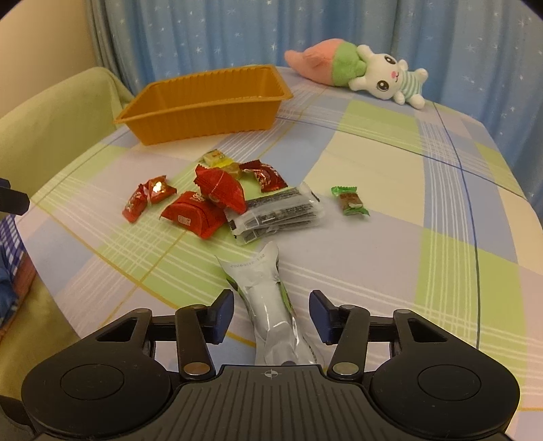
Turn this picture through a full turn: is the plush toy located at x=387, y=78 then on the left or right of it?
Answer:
right
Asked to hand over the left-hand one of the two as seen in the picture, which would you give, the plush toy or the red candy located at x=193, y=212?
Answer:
the red candy
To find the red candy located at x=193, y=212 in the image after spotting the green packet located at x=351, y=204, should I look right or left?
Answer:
left
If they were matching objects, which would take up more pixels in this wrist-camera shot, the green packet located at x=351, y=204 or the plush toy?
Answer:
the green packet
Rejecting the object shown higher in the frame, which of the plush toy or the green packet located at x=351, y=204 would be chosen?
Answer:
the green packet
